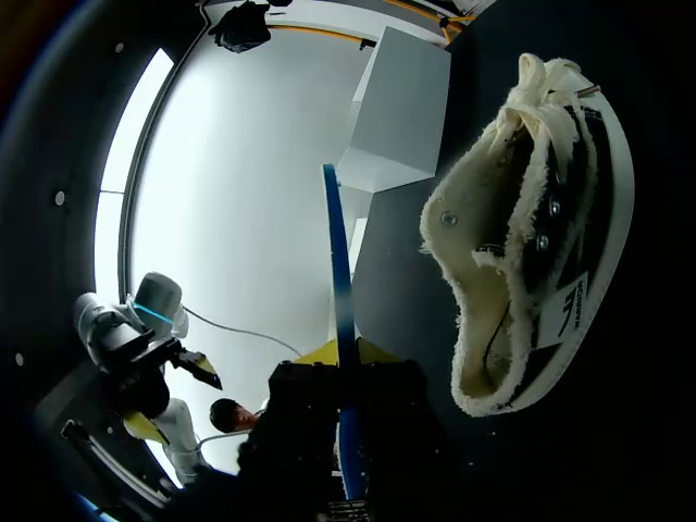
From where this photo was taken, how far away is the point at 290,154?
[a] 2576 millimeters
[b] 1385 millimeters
[b] 1385 millimeters
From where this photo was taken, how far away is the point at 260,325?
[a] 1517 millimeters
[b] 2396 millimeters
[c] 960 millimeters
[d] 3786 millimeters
[a] 1517 millimeters
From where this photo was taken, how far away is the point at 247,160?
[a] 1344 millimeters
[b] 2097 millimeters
[a] 1344 millimeters
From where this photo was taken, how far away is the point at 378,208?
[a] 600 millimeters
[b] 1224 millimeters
[a] 600 millimeters
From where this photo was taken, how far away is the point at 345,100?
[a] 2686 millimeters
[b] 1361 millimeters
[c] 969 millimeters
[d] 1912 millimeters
[b] 1361 millimeters
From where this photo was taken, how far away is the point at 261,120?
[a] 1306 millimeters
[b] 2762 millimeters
[a] 1306 millimeters
